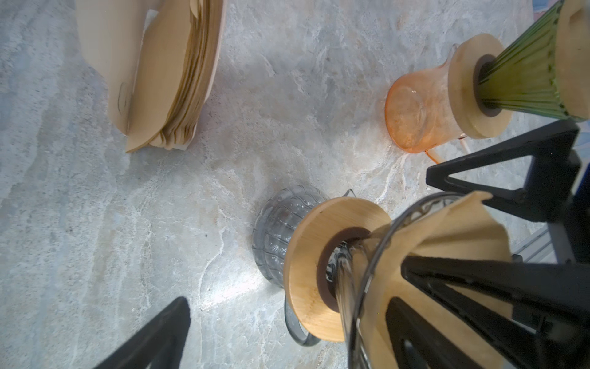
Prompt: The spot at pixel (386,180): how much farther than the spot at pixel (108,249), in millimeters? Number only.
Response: 114

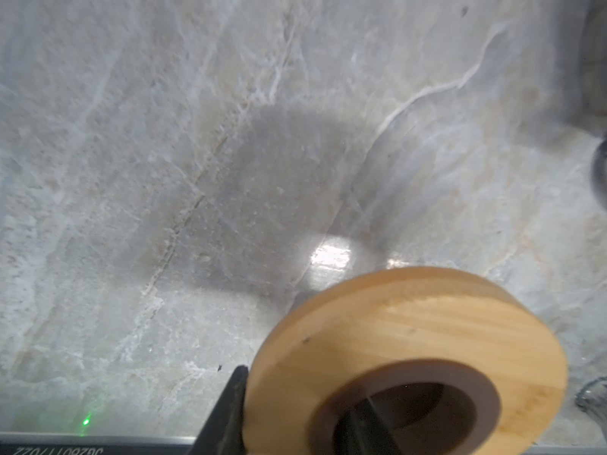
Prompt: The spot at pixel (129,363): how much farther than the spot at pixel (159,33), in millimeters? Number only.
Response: 42

